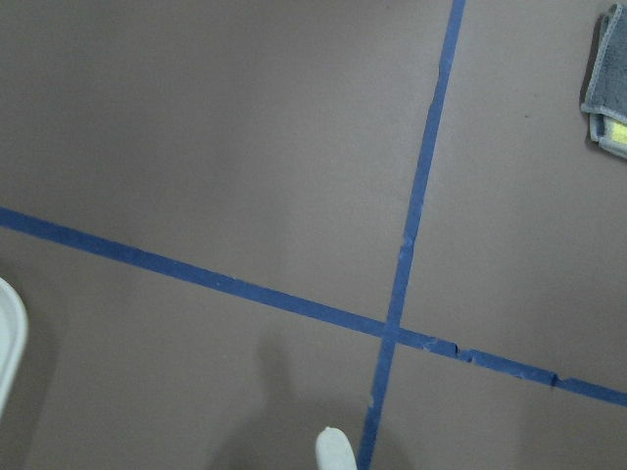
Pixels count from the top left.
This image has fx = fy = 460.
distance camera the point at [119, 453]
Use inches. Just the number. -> 10
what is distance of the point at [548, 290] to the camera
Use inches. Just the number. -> 13
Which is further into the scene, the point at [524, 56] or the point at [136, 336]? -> point at [524, 56]
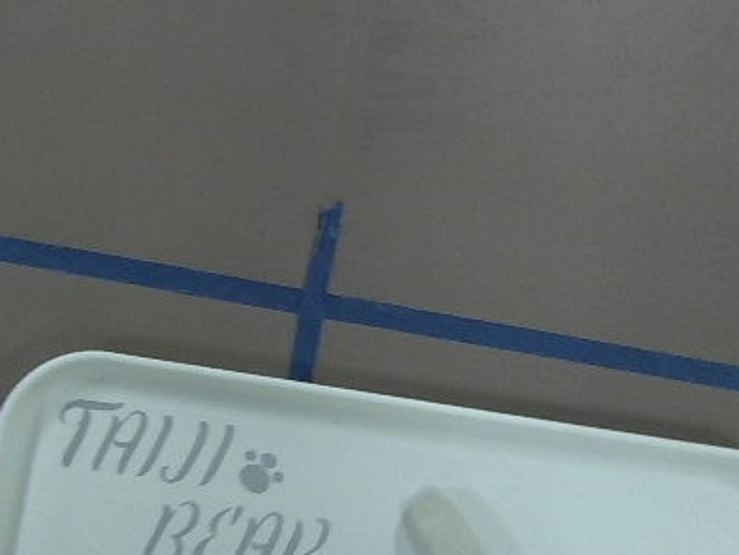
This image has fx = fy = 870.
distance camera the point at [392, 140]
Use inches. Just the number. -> 14
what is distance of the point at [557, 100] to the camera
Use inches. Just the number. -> 14
